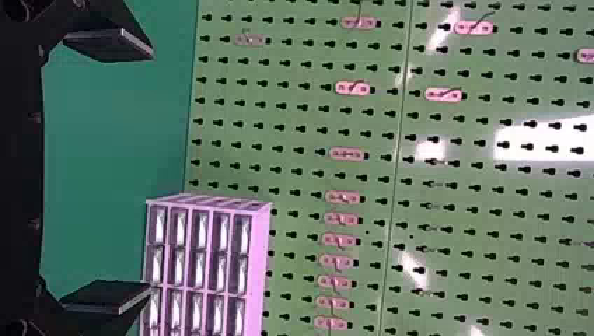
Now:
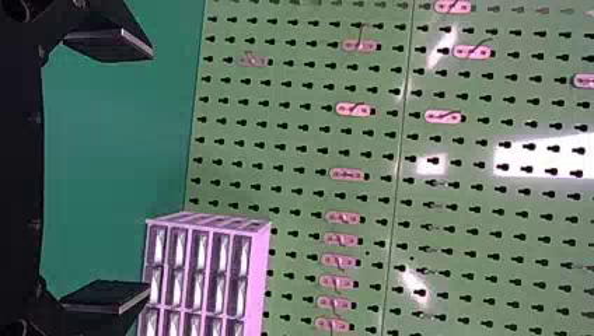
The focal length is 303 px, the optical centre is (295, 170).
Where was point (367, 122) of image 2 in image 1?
[367, 101]
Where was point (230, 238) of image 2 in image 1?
[230, 217]
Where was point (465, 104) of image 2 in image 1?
[466, 81]
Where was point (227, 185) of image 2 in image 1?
[227, 166]
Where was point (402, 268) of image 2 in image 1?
[402, 246]
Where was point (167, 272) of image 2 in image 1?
[168, 251]
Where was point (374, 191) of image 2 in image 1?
[374, 170]
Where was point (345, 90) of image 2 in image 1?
[344, 68]
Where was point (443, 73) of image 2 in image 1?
[444, 50]
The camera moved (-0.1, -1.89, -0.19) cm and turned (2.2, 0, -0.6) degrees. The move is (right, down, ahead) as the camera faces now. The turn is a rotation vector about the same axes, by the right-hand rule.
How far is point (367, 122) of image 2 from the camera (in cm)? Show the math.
Same point in image 1: (367, 101)
Lens distortion: small
With the camera's turn undone = (367, 101) rotated by (-2.2, 0, 0.6) degrees = (367, 114)
Shift in y = 114 - 122 = -8 px, too small to triangulate
Estimated depth: about 68.9 cm
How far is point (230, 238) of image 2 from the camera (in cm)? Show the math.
Same point in image 1: (230, 217)
Lens distortion: small
With the camera's turn undone = (230, 217) rotated by (-2.2, 0, 0.6) degrees = (229, 228)
Shift in y = 228 - 238 = -10 px
Pixels from centre = 228 - 170 = 58 px
Depth = (focal length * move down - pixels from centre * move ahead) / shift = (303 * (-1.89) - 58 * (-0.19)) / (-10) = (-572.67 - (-11.02)) / (-10) = -561.65 / (-10) = 56.2 cm
